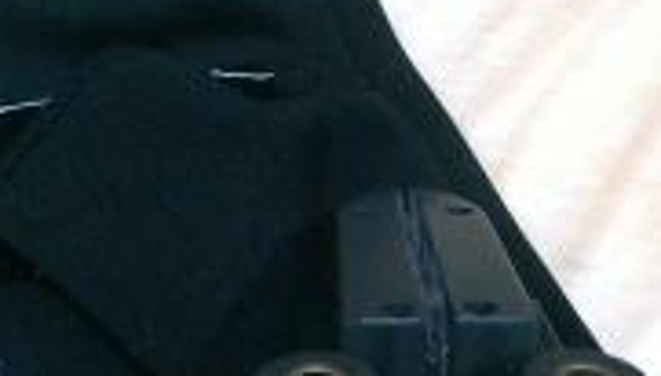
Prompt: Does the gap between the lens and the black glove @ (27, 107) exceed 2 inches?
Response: yep

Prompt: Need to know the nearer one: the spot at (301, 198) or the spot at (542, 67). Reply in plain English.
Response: The spot at (301, 198) is in front.

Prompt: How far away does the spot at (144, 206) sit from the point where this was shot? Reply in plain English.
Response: Approximately 4.2 inches.

